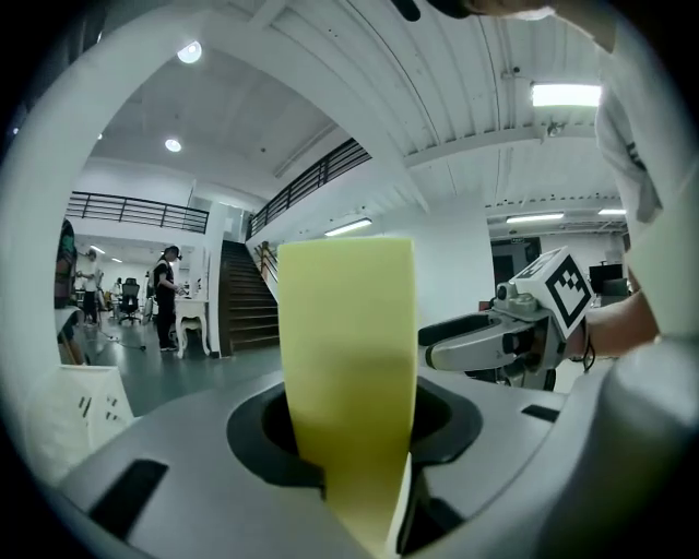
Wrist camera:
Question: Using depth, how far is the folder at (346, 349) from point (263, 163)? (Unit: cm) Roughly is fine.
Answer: Close to 724cm.

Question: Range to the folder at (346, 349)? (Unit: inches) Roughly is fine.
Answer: Maybe 3in.

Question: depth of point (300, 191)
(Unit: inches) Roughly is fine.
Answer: About 134in.

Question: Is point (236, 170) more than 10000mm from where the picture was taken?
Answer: No

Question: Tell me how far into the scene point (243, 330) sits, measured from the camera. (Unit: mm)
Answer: About 2309mm from the camera.

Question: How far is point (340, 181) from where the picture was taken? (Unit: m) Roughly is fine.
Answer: 2.47m from the camera.

